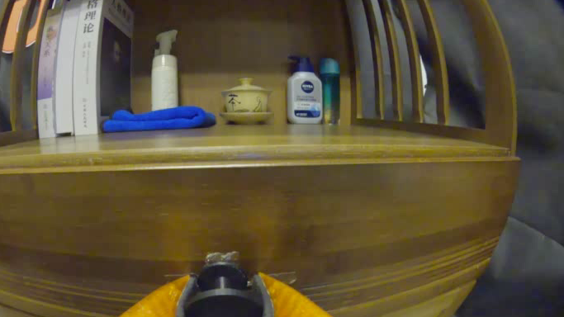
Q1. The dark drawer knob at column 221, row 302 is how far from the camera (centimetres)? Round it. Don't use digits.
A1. Nine centimetres

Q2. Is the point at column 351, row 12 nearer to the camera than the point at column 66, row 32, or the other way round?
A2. The point at column 66, row 32

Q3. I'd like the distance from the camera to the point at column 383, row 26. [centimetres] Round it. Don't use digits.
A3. Thirty-seven centimetres

